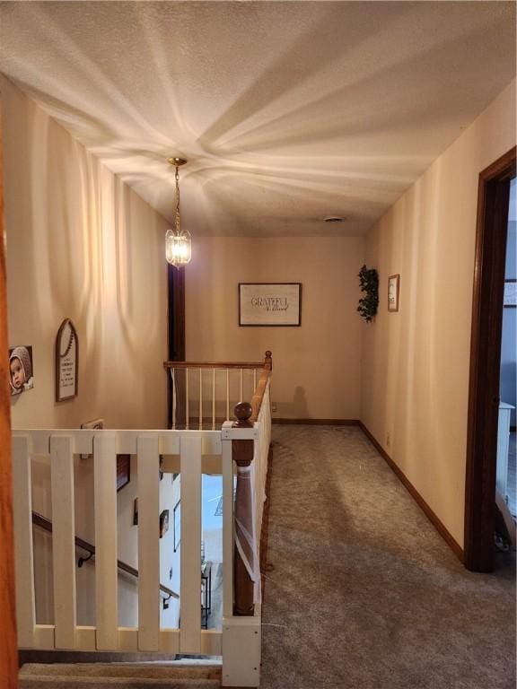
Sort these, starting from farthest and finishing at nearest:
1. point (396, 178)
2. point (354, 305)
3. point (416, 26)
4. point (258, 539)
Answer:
1. point (354, 305)
2. point (396, 178)
3. point (258, 539)
4. point (416, 26)

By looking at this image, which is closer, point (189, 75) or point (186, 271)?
point (189, 75)

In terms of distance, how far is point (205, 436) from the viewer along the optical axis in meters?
1.50

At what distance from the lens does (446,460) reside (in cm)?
251

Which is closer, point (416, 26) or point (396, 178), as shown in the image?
point (416, 26)

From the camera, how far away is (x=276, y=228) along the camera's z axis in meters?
4.79

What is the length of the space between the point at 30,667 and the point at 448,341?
271 cm

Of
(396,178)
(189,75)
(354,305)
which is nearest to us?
(189,75)

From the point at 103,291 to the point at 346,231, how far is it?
126 inches

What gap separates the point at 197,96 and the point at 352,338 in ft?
12.6

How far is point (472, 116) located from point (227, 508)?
2.36 m

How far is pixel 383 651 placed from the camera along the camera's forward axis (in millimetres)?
1666

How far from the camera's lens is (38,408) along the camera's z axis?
7.08 feet

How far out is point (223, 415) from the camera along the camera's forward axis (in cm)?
522

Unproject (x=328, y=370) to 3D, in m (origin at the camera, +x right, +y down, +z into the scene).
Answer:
(0.95, 0.35, 5.33)

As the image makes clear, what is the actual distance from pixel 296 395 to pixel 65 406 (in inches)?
134

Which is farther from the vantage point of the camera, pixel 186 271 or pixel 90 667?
pixel 186 271

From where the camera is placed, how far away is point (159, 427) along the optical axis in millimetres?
4254

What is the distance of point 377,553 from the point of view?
7.72 feet

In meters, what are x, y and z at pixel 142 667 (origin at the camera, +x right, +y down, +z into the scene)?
(-0.48, 1.33, 1.60)

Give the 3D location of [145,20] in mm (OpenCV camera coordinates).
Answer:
(-426, -1228, 1481)

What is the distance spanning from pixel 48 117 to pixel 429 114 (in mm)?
2104

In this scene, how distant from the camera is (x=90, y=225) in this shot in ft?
8.89
